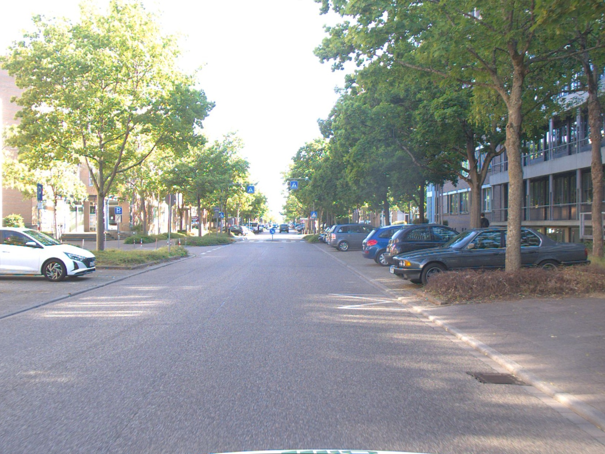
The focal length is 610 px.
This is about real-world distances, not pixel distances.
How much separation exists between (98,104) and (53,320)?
44.4 feet

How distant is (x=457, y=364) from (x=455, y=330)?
2.37 metres

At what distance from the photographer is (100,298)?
13.6m

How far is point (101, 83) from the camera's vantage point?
23.2 metres

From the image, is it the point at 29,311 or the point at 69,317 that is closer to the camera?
the point at 69,317

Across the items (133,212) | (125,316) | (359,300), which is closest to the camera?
(125,316)

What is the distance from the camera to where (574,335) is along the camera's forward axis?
27.0 feet

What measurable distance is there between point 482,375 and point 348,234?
31.1 metres

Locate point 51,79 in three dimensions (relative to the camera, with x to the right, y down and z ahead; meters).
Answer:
(-11.03, -6.19, 26.76)

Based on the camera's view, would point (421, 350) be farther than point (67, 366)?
Yes

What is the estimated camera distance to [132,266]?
23238 mm

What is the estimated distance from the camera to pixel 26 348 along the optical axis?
796 cm

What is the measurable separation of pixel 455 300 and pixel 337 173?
135ft

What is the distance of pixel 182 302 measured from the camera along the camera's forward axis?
40.8ft

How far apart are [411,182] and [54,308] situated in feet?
110

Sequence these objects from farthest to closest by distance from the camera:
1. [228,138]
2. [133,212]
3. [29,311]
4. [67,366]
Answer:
[228,138], [133,212], [29,311], [67,366]

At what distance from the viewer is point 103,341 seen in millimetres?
8178

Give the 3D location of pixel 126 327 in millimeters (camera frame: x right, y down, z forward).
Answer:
(-2678, 1467, 9300)

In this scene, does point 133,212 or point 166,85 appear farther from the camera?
point 133,212

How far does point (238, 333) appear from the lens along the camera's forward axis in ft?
28.6

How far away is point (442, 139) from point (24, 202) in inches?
1383

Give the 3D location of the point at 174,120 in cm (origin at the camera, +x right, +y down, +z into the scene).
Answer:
(-474, -378, 2266)

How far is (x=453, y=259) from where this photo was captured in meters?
14.9
